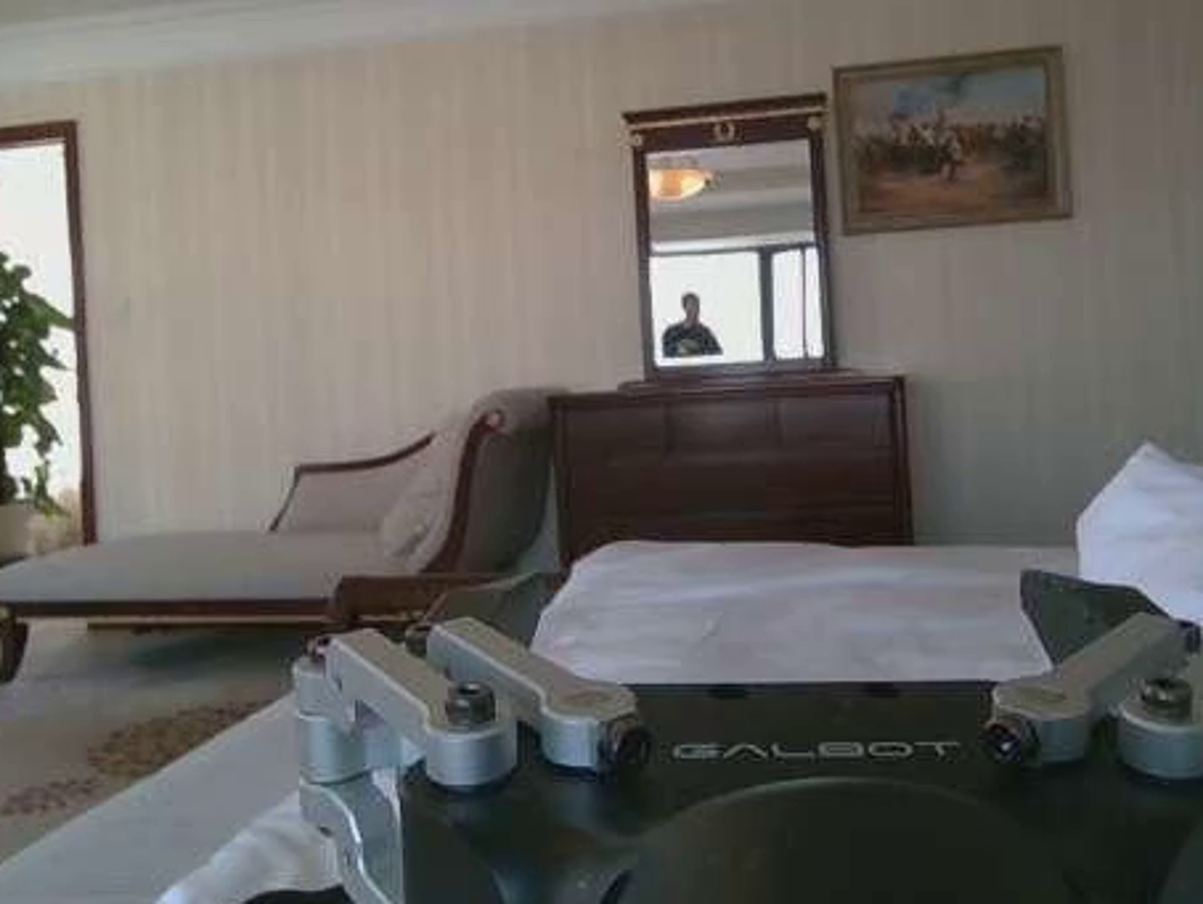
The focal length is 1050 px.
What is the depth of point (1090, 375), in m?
3.61
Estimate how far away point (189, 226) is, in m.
4.12
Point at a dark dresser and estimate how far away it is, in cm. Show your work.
Pixel: (780, 457)
Edges: (558, 474), (904, 455)
Size in the image = sqrt((904 - 558)^2 + (474 - 455)^2) = 347 px
True size ≈ 111.6 cm
Distance = focal length * true size / size in the image = 1050 * 111.6 / 347 = 337.7 cm
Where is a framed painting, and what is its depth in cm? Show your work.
Pixel: (944, 139)
Edges: (837, 148), (1067, 131)
Size in the image = sqrt((1067 - 837)^2 + (148 - 131)^2) = 231 px
True size ≈ 79.5 cm
Distance = focal length * true size / size in the image = 1050 * 79.5 / 231 = 361.4 cm
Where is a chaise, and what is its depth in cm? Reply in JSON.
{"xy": [372, 536], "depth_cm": 360.1}
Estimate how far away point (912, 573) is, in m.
1.50
